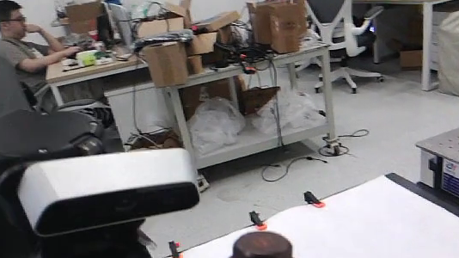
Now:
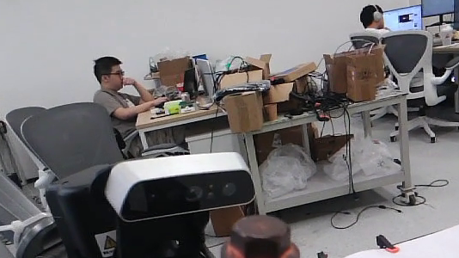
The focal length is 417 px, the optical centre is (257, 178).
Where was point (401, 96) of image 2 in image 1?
[324, 48]
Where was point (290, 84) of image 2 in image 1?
[214, 34]
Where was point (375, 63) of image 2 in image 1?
[297, 13]
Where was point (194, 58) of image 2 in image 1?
[107, 3]
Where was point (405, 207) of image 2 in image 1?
[330, 158]
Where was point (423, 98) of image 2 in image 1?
[344, 49]
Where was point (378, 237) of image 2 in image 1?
[306, 194]
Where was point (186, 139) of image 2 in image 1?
[106, 94]
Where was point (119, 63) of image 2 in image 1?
[19, 7]
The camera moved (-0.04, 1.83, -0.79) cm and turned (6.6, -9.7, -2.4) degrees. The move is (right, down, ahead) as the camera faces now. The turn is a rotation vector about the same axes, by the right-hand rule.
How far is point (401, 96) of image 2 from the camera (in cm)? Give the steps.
In image 1: (324, 48)
Lens distortion: small
Corrected for the turn = (324, 48) rotated by (-6.6, 9.7, 2.4) degrees = (401, 99)
Shift in y = 99 - 96 = 3 px, too small to triangulate
Depth ≈ 250.7 cm
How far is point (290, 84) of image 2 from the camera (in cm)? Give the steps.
In image 1: (214, 34)
Lens distortion: small
Corrected for the turn = (214, 34) rotated by (-6.6, 9.7, 2.4) degrees = (290, 86)
Shift in y = 86 - 84 = 2 px, too small to triangulate
Depth ≈ 240.6 cm
